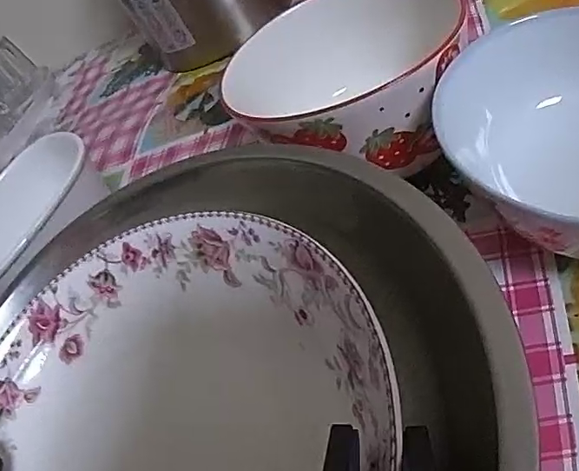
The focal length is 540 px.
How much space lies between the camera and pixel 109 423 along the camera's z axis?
0.636 feet

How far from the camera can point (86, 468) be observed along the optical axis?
0.613 feet

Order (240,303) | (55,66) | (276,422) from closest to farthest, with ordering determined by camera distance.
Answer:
(276,422), (240,303), (55,66)

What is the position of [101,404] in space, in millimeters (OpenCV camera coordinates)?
(-77, 65, 198)

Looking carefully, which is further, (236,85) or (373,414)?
(236,85)

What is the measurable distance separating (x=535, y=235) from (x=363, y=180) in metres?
0.054

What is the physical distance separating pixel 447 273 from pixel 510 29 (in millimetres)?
120

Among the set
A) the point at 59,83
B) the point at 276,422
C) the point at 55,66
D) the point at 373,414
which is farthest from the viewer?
the point at 55,66

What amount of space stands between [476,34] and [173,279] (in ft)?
0.723

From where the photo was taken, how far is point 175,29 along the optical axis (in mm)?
399

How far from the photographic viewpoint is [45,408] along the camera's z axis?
0.197 meters

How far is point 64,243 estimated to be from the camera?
0.214m

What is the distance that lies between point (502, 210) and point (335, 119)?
7.4 cm

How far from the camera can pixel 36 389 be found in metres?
0.199

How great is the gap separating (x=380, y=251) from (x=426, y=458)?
6.4cm

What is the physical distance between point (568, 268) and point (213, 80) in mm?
299

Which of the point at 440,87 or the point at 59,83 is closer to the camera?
the point at 440,87

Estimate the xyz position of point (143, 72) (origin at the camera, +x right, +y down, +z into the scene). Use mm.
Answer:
(-142, -157, 484)

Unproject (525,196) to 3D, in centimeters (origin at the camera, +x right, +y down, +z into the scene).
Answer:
(8.5, -1.6, 18.0)

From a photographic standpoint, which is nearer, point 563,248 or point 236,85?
point 563,248

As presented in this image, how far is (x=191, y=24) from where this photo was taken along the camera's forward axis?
395 mm

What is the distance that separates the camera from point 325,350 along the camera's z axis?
0.518ft

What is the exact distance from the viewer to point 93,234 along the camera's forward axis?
21.4cm
